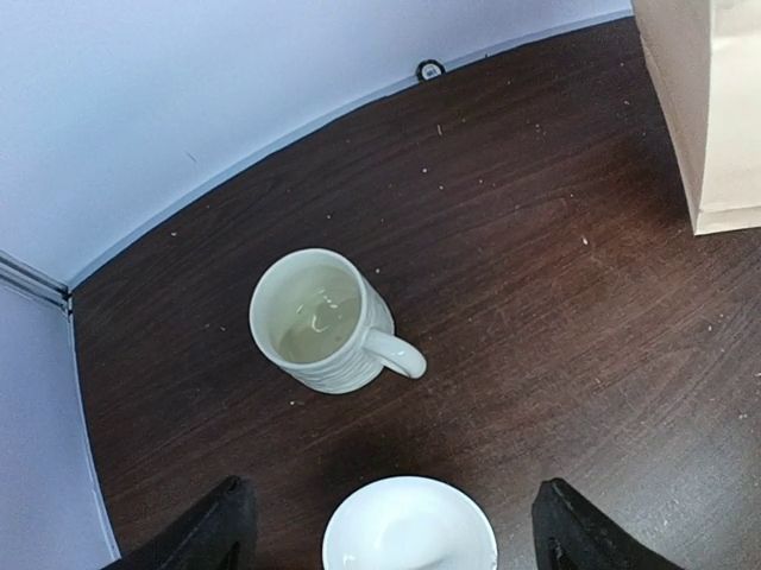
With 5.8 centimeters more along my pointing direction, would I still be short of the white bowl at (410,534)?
yes
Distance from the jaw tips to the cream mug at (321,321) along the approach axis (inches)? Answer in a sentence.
The remaining forward travel before the fingers are even with the cream mug at (321,321) is 9.7 inches.
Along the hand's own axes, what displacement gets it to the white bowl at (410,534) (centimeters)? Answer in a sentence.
In the end effector's own frame, reaching the white bowl at (410,534) takes a move of 1.3 centimeters right, 19.6 centimeters down and 11.1 centimeters forward.
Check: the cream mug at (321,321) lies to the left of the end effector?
yes
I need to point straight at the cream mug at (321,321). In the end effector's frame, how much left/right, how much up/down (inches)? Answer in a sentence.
Aligning the claw with the cream mug at (321,321) in the tool frame takes 2.6 inches left and 3.0 inches down.
